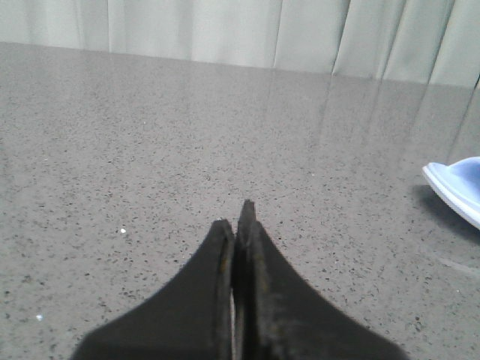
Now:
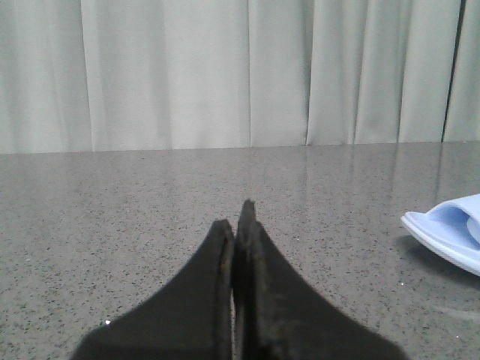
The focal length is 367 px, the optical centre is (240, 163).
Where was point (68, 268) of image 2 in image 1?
[86, 173]
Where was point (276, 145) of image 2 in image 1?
[300, 70]
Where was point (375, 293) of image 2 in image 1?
[383, 238]
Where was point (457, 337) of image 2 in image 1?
[457, 291]
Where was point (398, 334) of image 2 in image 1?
[401, 281]
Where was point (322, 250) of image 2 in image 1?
[335, 188]
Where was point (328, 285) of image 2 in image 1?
[338, 224]
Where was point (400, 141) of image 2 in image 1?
[432, 82]
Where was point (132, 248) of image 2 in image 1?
[148, 162]
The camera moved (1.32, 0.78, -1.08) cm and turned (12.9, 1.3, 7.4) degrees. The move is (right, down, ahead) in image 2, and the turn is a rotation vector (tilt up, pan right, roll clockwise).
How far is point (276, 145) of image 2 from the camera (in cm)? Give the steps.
In image 1: (300, 70)
Lens distortion: small
With the camera's turn undone = (300, 70) rotated by (-12.9, -1.3, -7.4) degrees = (283, 148)
Shift in x = 283 - 276 = 7 px, too small to triangulate
Depth by eye ≈ 76.6 cm
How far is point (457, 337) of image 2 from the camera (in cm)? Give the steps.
In image 1: (457, 291)
Lens distortion: small
With the camera's turn undone = (457, 291) rotated by (-12.9, -1.3, -7.4) degrees = (489, 357)
Shift in x = 489 - 457 = 32 px
Pixels from centre = 489 - 240 = 249 px
Depth = (focal length * move right - pixels from centre * move ahead) / shift = (367 * 1.32 - 249 * (-1.08)) / 32 = (484.44 - (-268.92)) / 32 = 753.36 / 32 = 23.5 cm
